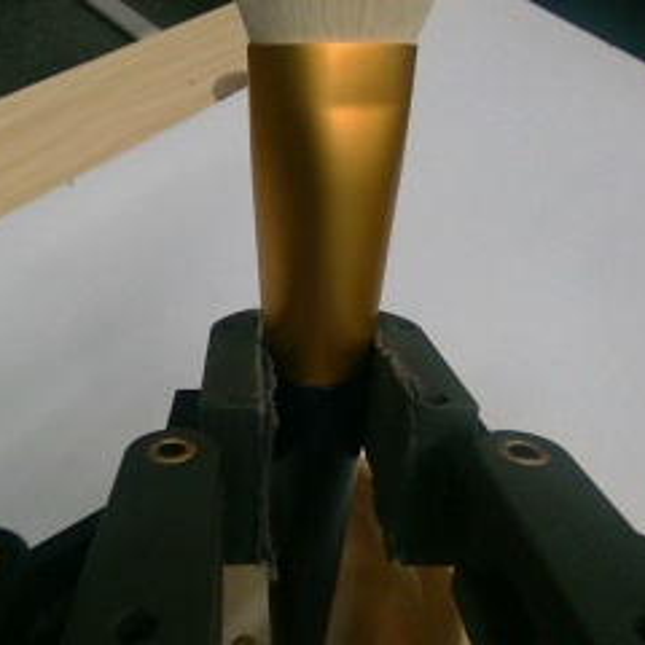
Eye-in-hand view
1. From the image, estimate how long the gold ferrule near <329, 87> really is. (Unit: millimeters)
around 49 millimetres
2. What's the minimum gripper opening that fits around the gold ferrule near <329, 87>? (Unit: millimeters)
around 20 millimetres
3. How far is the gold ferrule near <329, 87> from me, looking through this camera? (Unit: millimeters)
around 74 millimetres
